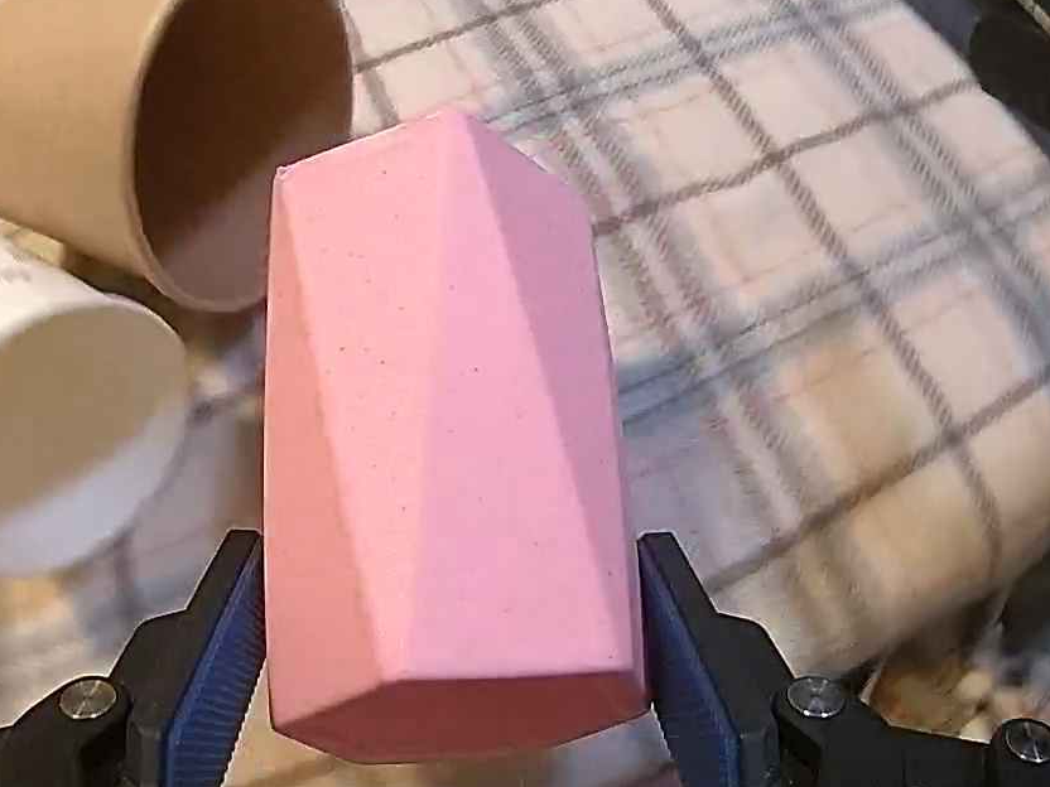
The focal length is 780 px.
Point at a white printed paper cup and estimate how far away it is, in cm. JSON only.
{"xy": [23, 385], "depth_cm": 14.1}
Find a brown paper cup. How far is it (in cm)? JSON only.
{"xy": [174, 120], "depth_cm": 22.4}
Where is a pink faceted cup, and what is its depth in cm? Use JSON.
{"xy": [439, 448], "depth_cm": 9.4}
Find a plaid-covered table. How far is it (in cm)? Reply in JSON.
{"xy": [793, 196], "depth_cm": 19.8}
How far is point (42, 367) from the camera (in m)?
0.143
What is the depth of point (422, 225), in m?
0.112
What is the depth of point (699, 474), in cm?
17.0
